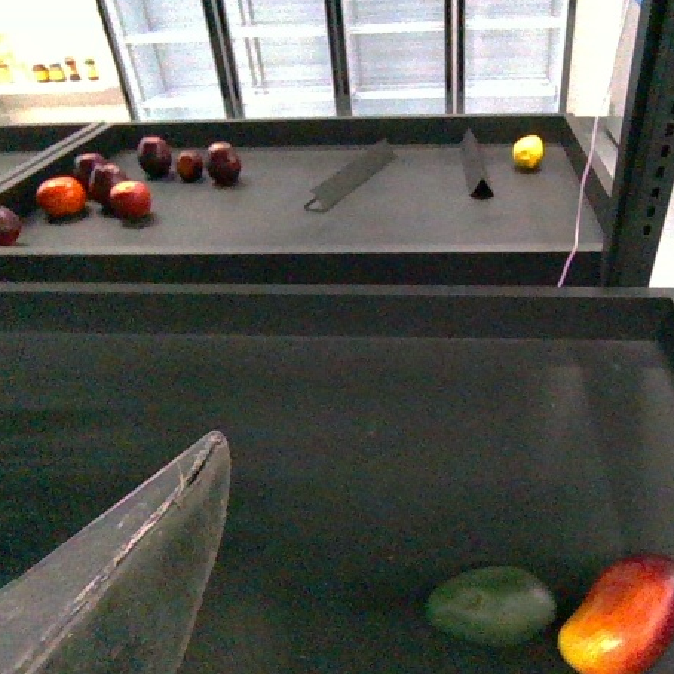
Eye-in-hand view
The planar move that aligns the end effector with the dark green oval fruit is 0.044 metres to the right and 0.334 metres down.
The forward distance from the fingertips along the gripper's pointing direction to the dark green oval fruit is 0.199 metres.
